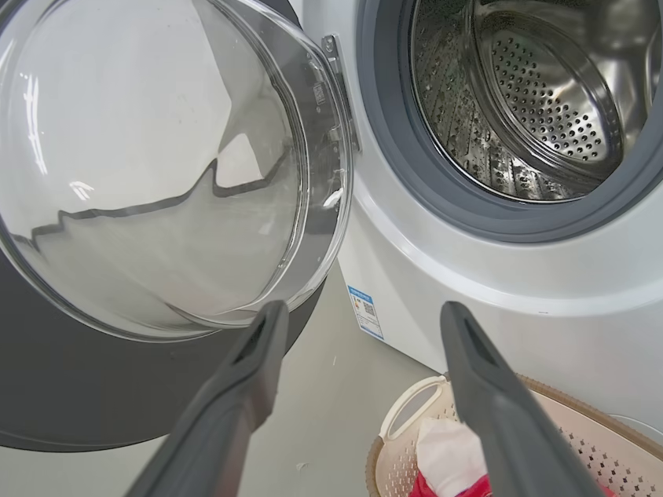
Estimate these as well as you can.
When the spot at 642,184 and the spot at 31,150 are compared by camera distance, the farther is the spot at 642,184.
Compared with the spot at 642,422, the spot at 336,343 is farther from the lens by 49 cm.
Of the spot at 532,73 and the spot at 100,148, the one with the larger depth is the spot at 532,73.
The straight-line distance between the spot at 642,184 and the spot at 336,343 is 67 cm.
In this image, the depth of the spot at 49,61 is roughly 26 cm.
